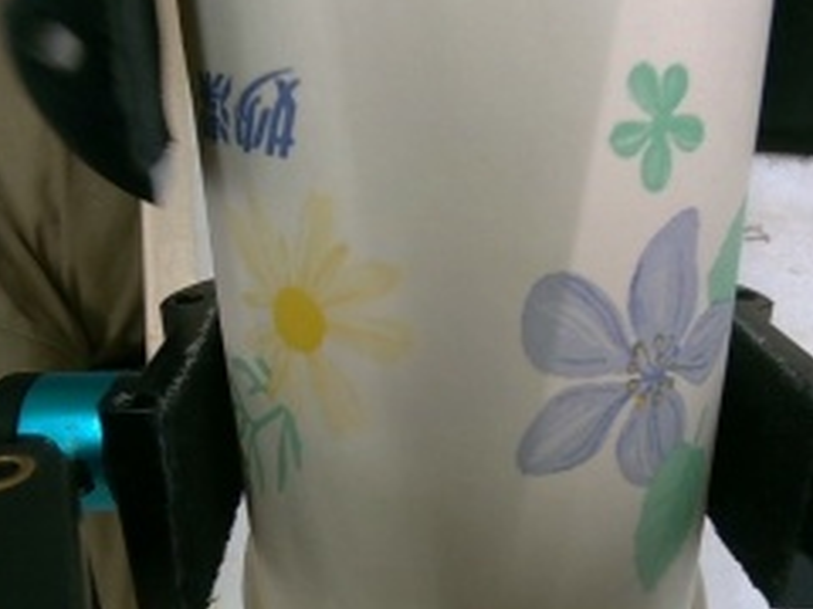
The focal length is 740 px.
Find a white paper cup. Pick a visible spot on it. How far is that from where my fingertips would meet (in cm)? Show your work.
Where the fingertips would meet: at (457, 410), depth ≈ 11.2 cm
White paper cup: at (475, 120), depth ≈ 6.3 cm
Ahead = object depth - fingertip depth = 6.3 - 11.2 = -4.9 cm
Right of the fingertips ≈ -0.2 cm
Down from the fingertips ≈ -2.8 cm
Straight-line distance = sqrt(ahead^2 + right^2 + down^2) = sqrt((-4.9)^2 + (-0.2)^2 + (-2.8)^2) = 5.6 cm
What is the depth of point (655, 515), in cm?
8.3
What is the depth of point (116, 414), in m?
0.078
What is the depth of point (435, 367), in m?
0.071
